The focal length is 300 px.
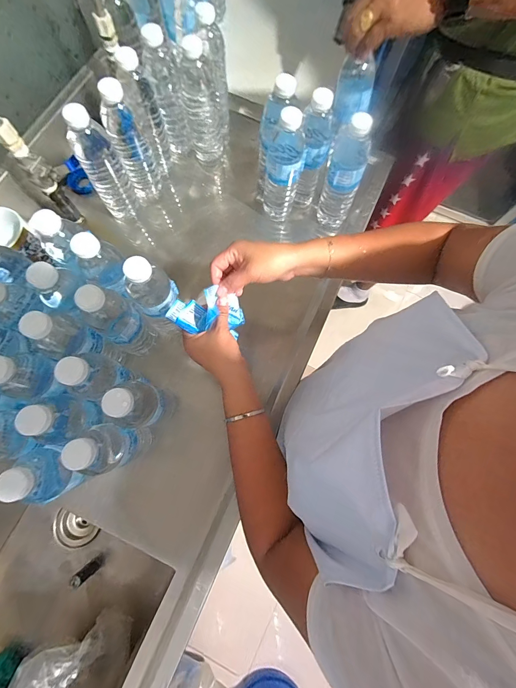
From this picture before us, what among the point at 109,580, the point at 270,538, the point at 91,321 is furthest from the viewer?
the point at 109,580

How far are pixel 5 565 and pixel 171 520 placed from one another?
66.1cm

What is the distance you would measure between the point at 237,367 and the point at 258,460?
121mm

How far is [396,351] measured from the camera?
0.920ft

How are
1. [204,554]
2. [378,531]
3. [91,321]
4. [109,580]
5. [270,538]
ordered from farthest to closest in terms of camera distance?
[109,580] > [204,554] > [91,321] > [270,538] > [378,531]

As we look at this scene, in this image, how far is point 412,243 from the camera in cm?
38.9

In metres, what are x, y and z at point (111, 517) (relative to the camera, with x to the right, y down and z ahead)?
(-0.228, 0.271, 0.466)

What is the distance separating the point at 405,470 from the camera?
0.207 m

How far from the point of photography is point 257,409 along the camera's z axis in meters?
0.378

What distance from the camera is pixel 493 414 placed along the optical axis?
0.635 ft

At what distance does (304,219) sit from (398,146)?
0.366m

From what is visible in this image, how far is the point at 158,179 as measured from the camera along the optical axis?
0.597 metres

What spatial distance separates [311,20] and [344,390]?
3.722ft

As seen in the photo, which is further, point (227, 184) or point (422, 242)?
point (227, 184)

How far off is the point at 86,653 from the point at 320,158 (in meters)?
0.983

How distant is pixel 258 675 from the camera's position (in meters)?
1.146

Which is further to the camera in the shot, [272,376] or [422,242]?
[272,376]

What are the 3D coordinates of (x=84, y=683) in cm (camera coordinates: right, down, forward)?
(-31.9, 62.6, 55.2)

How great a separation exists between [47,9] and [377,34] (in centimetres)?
58.5

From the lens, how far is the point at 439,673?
0.490 feet

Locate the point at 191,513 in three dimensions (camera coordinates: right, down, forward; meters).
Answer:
(-0.107, 0.273, 0.480)

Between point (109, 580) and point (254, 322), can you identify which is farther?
point (109, 580)

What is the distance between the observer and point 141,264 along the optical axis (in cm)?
36.5
